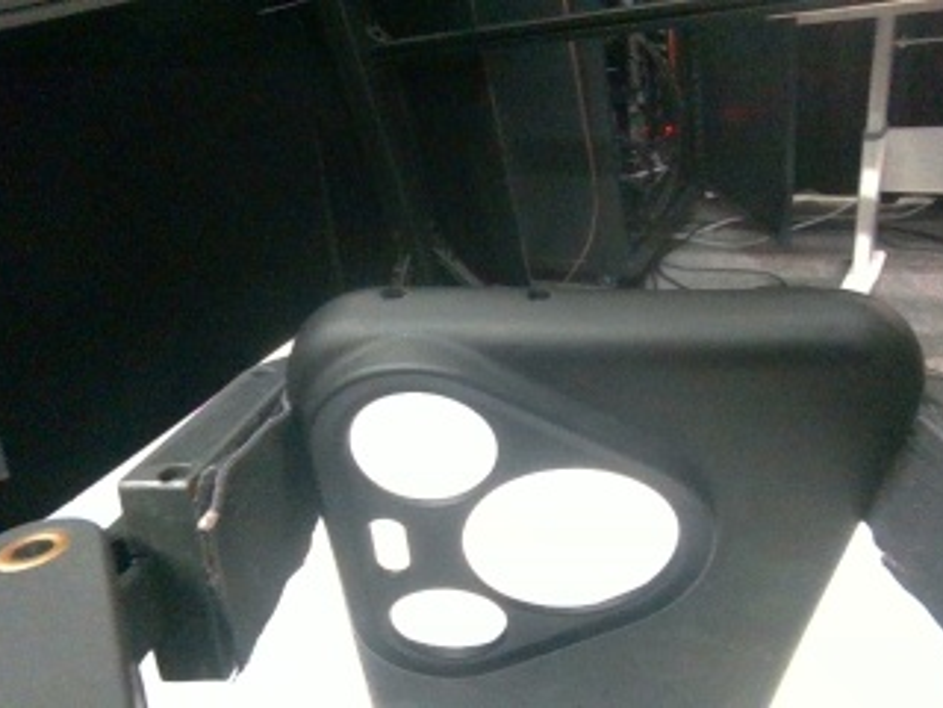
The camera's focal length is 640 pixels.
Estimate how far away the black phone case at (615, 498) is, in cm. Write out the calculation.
Physical span ≈ 7.3 cm
Endpoints: (319, 498), (873, 498)
Span in the image = 873 − 319 = 554 px
Depth = focal length × physical span ÷ span in the image = 640 × 7.3 ÷ 554 = 8.4 cm
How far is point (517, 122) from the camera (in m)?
1.48
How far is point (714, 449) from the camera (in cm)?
7.9
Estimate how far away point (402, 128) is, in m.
1.54
